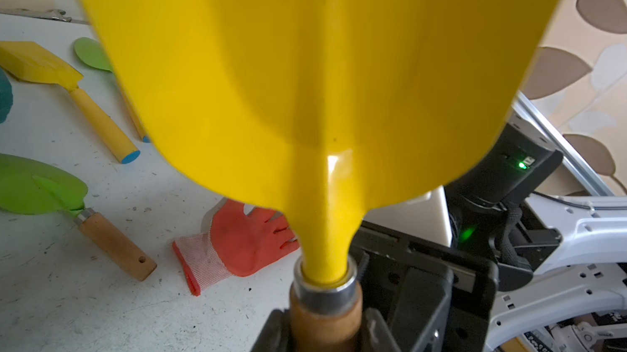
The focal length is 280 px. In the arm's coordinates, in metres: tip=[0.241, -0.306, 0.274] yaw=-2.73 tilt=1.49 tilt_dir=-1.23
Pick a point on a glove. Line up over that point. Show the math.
Glove: pixel (247, 242)
Going straight down, the gripper lands: below the picture
Gap right in the picture: about 0.049 m
Gap up in the picture: about 0.232 m
Picture right, in the arm's axes = (cos(yaw), sin(yaw)) = (cos(-2.73), sin(-2.73)) = (-0.916, -0.400)
Picture up, in the arm's axes = (-sin(yaw), cos(yaw)) = (0.400, -0.916)
Move = gap right * picture right + gap up * picture up = 0.049 * (-0.916, -0.400) + 0.232 * (0.400, -0.916) = (0.048, -0.232) m
Goal = tip + move = (0.241, -0.306) + (0.048, -0.232) = (0.289, -0.538) m
Distance to move = sqrt(0.048^2 + (-0.232)^2) = 0.237 m
Already lined up (within 0.02 m)? 0.237 >= 0.02, so no
